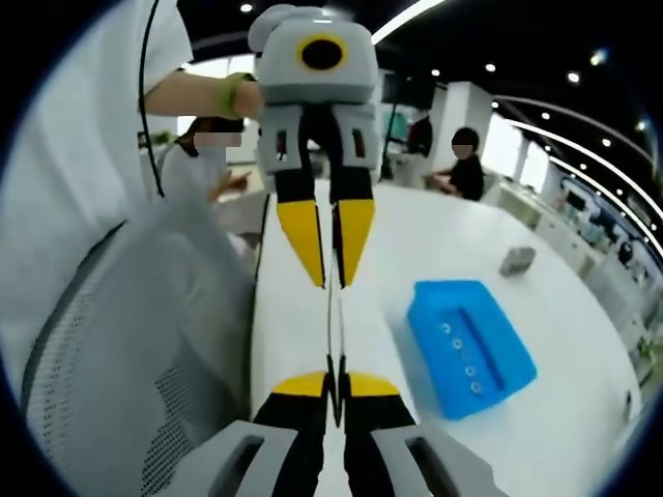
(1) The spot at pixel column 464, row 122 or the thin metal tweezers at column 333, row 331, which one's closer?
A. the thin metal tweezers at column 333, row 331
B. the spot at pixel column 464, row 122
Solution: A
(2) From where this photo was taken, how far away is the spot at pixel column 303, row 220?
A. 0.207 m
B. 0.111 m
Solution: B
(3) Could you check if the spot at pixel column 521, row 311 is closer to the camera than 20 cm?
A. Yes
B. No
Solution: B
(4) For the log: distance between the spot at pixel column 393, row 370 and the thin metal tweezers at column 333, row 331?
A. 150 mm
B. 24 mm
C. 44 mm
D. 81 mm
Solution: D
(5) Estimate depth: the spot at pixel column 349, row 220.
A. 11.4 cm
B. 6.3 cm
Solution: A
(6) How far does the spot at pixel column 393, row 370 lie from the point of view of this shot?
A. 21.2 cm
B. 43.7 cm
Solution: A
